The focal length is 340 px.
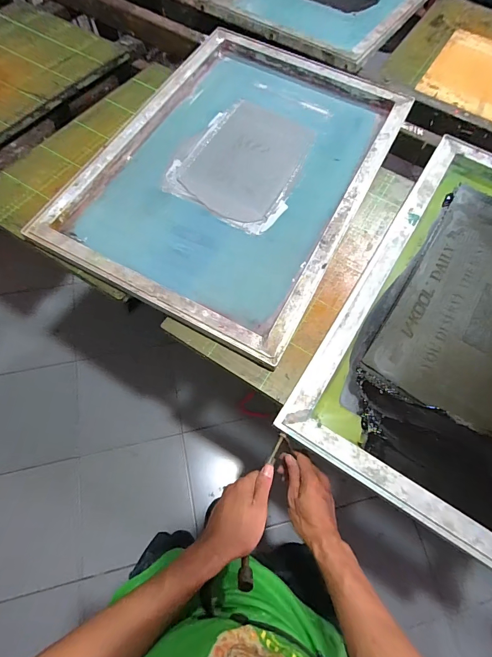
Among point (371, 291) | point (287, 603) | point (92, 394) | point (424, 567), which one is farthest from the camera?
point (92, 394)

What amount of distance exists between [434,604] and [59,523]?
4.682ft

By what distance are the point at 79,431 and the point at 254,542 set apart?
4.308 ft

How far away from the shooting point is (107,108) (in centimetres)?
87.6

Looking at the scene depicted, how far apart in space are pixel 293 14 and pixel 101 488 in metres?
1.80

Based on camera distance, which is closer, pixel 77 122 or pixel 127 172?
pixel 127 172

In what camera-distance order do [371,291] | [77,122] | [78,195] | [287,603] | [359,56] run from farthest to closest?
[359,56] > [77,122] > [78,195] > [371,291] > [287,603]

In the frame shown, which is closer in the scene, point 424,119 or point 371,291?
point 371,291

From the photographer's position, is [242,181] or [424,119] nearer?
[242,181]

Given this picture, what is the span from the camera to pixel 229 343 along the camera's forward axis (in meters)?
0.58

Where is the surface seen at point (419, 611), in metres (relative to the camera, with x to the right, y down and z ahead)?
(0.626, 1.017, 1.236)

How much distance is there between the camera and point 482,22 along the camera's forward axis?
1.26 meters

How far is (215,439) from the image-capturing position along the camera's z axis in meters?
1.47

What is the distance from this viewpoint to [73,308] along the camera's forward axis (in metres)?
1.66

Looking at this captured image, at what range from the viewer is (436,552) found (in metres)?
1.27

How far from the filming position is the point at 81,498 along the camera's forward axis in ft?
4.49

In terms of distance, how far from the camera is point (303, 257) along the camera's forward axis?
0.66m

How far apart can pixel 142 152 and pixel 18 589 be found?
1534 mm

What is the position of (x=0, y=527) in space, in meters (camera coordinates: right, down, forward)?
(-0.939, 0.761, 1.315)

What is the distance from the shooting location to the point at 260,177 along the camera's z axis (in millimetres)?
742

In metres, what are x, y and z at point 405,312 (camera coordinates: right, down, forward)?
(0.291, -0.030, 0.627)

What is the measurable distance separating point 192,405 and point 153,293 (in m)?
1.00

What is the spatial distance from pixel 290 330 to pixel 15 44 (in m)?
1.15
